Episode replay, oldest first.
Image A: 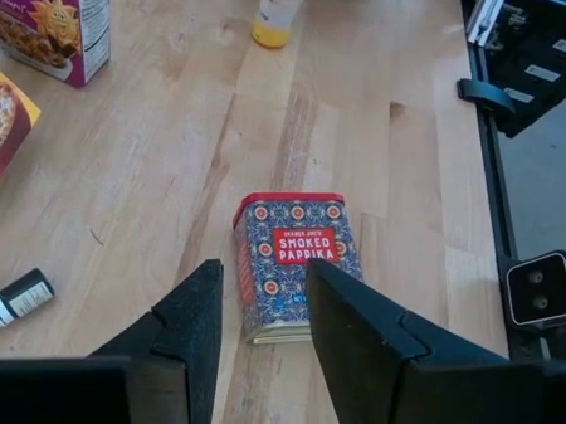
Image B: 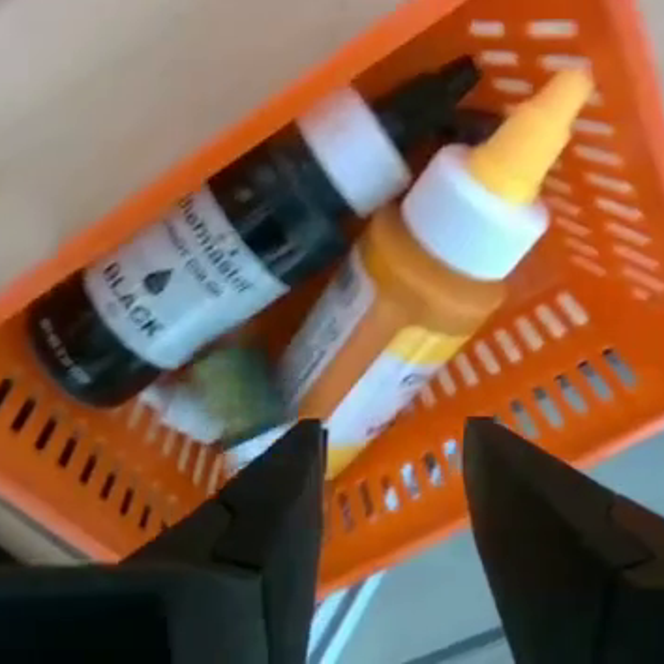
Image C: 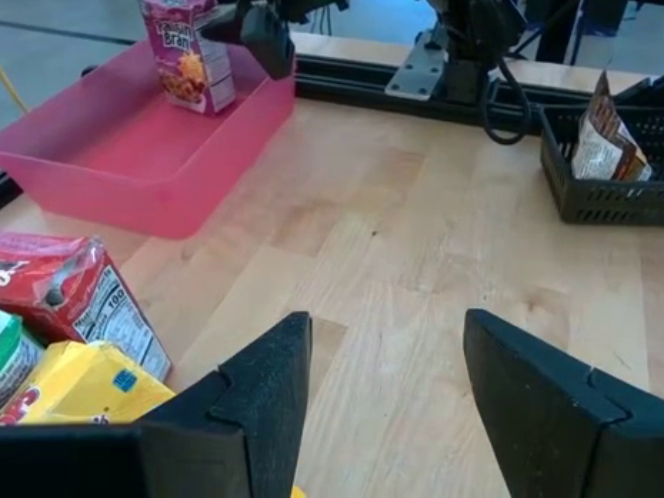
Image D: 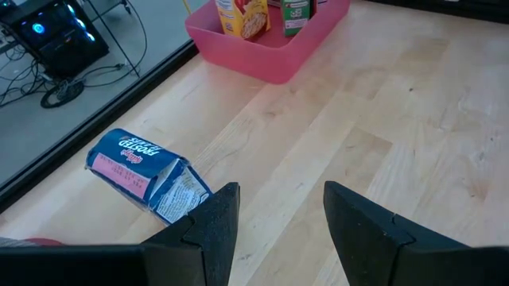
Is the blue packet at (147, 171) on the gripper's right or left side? Left
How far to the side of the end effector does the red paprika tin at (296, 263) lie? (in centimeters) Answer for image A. Right 3.0 cm
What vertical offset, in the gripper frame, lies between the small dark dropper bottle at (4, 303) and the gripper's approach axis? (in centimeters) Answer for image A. Down 6.7 cm
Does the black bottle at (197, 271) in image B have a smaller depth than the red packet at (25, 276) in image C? Yep
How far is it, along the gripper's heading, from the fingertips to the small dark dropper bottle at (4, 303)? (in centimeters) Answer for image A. Approximately 8.4 cm
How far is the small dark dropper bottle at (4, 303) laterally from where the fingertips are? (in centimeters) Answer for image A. Left 12.5 cm
